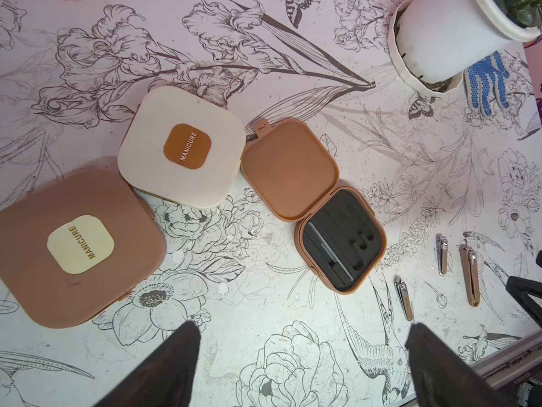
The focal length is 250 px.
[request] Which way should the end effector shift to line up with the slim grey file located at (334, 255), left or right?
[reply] My answer: right.
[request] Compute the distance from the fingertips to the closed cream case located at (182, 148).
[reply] Looks like 229mm.
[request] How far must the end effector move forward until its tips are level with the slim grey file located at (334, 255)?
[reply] Looks like 184mm.
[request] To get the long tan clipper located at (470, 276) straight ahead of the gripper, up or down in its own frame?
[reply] Move down.
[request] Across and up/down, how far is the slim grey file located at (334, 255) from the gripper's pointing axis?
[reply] Shift 36mm to the right and 113mm down.
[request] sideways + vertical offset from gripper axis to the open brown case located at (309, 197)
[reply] Go 4mm to the right and 58mm down.
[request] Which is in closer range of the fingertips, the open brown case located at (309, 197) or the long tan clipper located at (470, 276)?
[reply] Pretty sure it's the open brown case.
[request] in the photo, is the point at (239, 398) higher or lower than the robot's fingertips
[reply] In the photo, the point at (239, 398) appears lower than the robot's fingertips.
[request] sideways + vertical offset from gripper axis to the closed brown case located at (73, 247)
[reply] It's 198mm to the left and 43mm down.
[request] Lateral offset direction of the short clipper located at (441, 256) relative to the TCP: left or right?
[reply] That's right.
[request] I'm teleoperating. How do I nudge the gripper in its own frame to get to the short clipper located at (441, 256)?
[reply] Move the gripper 213mm to the right, 164mm down and 244mm forward.
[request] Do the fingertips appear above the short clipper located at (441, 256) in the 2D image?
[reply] No.
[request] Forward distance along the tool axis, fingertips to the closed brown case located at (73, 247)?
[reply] Still 108mm.
